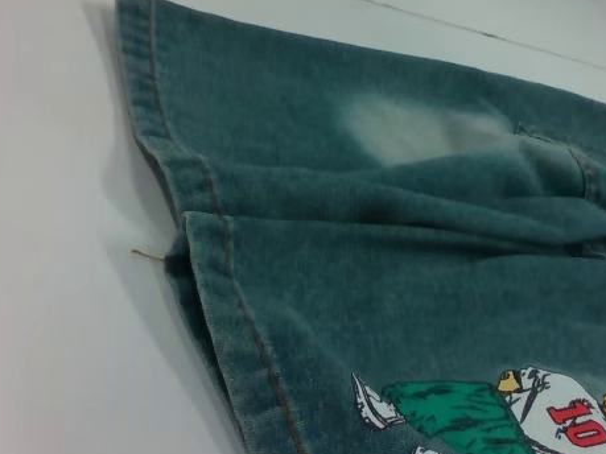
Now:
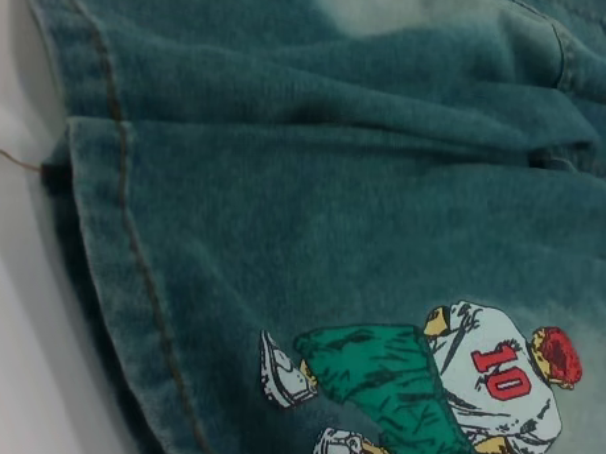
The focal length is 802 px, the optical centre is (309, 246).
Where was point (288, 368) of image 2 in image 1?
[379, 400]
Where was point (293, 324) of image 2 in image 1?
[380, 376]
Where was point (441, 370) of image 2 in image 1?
[520, 419]
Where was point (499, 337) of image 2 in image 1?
[571, 396]
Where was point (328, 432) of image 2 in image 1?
[419, 449]
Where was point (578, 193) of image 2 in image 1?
out of view
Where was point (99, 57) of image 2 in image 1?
[203, 176]
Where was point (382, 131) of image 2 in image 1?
[434, 229]
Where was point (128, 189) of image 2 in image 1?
[233, 265]
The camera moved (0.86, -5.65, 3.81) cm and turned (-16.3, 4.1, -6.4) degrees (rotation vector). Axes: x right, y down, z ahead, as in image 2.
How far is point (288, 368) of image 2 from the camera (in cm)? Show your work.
In image 1: (379, 400)
Lens distortion: small
Without the rotation = (379, 400) rotated by (16.3, -4.1, 6.4) degrees = (316, 174)
Parallax in y = 174 - 368 = -194 px
Pixels from centre = 174 - 246 = -72 px
Depth = (focal length × move down - pixels from centre × move ahead) / parallax = (802 × (-5.65) - (-72) × 3.81) / (-194) = (-4531.3 - (-274.32)) / (-194) = -4256.98 / (-194) = 21.9 cm
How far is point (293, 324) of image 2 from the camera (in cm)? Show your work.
In image 1: (380, 376)
Lens distortion: small
Without the rotation = (380, 376) rotated by (16.3, -4.1, 6.4) degrees = (320, 150)
Parallax in y = 150 - 324 = -174 px
Pixels from centre = 150 - 246 = -96 px
Depth = (focal length × move down - pixels from centre × move ahead) / parallax = (802 × (-5.65) - (-96) × 3.81) / (-174) = (-4531.3 - (-365.76)) / (-174) = -4165.54 / (-174) = 23.9 cm
